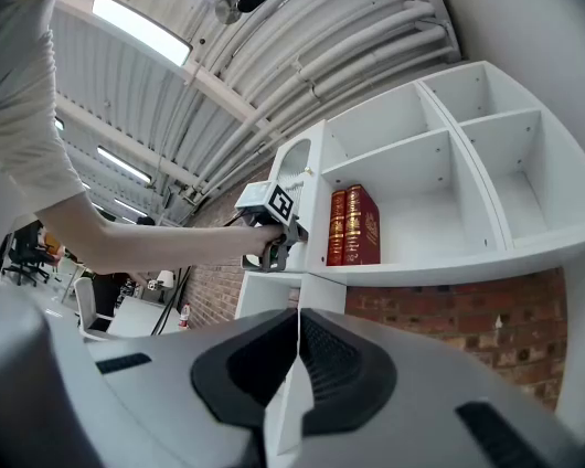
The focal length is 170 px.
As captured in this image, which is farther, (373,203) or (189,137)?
(189,137)

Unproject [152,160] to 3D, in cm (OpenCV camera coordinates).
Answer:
(-253.0, -129.9, 235.9)

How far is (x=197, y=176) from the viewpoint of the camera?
9.588ft

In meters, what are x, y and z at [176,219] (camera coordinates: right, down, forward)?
(-3.447, -0.419, 4.381)

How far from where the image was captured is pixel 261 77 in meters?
1.210

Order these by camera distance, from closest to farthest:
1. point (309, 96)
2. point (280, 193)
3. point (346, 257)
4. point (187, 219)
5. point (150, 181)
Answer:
point (280, 193) < point (346, 257) < point (309, 96) < point (150, 181) < point (187, 219)

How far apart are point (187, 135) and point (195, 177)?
3.395 ft

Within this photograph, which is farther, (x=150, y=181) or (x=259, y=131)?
(x=150, y=181)

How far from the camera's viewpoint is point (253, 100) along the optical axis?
4.813 feet

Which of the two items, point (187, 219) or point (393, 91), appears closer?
point (393, 91)

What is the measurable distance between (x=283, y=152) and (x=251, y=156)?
45.19 inches

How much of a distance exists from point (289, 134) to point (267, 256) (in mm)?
1461

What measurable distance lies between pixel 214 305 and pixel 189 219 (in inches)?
139.34

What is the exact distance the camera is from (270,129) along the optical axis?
1.351 m

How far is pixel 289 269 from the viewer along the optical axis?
1.454ft

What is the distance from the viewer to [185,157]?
96.48 inches

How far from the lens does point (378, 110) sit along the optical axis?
52.3 centimetres

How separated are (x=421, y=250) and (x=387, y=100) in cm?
55.9

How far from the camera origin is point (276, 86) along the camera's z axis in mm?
1290

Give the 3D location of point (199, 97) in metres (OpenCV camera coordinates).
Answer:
(-1.079, -1.544, 1.436)

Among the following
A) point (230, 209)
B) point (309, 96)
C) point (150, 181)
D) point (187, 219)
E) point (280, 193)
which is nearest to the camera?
point (280, 193)

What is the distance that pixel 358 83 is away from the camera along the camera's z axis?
2.865 ft

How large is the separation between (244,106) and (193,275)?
215.3cm
